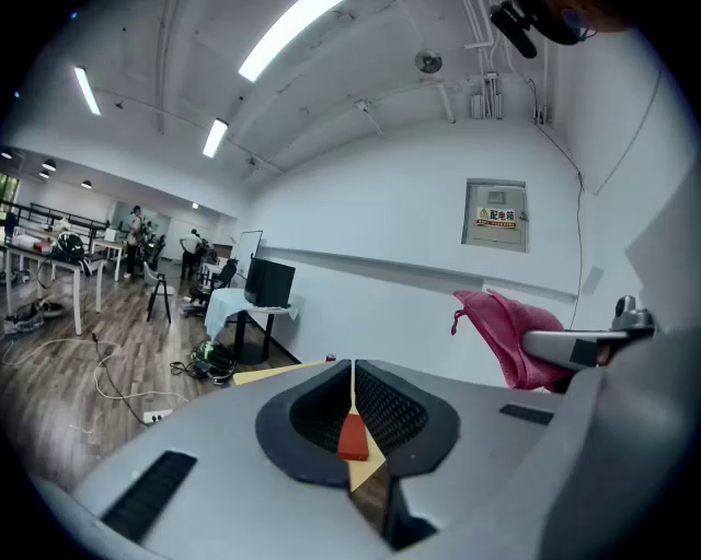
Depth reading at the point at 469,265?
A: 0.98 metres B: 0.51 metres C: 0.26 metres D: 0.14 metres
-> A
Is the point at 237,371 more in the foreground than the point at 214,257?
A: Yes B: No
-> A
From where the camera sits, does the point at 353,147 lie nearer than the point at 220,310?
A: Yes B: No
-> B
